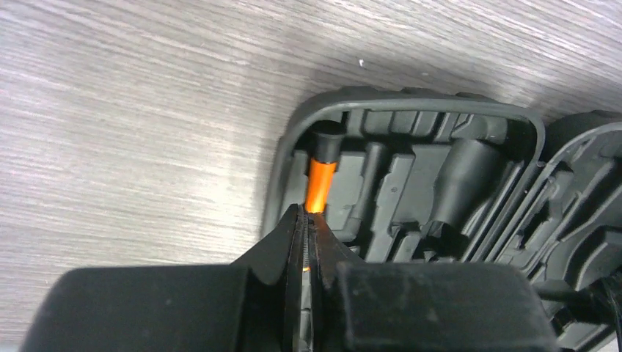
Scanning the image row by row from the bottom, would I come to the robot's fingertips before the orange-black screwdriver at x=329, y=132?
yes
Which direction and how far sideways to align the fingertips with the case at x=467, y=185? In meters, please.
right 0.095 m
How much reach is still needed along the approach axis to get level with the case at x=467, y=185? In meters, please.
0.033 m
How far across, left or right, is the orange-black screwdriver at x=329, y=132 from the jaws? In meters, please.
right 0.012 m
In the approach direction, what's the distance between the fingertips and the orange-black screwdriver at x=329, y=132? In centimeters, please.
3.2 cm
